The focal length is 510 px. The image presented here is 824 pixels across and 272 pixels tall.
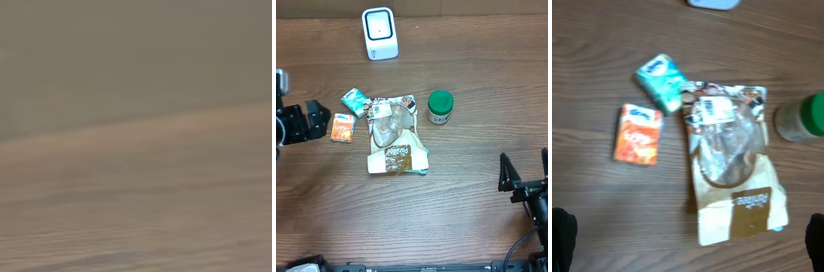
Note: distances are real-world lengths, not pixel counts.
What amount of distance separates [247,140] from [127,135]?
0.425 ft

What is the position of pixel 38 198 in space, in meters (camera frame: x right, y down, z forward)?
(-0.095, 0.061, 0.491)

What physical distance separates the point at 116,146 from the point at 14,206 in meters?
0.140

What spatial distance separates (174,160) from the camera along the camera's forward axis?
1.724ft

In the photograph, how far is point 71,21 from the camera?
58.1 cm

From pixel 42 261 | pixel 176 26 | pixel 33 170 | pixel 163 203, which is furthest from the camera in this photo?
pixel 176 26

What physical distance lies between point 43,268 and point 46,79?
27.6 centimetres

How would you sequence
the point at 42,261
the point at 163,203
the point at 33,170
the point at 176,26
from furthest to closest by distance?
the point at 176,26
the point at 33,170
the point at 163,203
the point at 42,261

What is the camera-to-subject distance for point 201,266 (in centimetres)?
38.0

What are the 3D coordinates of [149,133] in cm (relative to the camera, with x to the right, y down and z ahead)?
(1.2, -0.2, 59.0)

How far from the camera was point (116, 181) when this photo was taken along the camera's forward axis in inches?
19.86

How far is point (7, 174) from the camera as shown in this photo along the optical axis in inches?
21.46

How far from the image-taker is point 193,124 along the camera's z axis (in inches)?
23.39

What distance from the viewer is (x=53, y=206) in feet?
1.561

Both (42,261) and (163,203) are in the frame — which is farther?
(163,203)

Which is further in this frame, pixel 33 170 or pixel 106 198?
pixel 33 170

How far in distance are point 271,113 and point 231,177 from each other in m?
0.136

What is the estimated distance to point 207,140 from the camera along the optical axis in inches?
21.84

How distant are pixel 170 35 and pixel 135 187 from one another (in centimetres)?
19.3

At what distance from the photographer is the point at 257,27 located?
23.21 inches

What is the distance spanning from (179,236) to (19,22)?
314mm

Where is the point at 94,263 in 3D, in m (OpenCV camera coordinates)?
(-0.033, 0.098, 0.395)

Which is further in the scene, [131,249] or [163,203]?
[163,203]
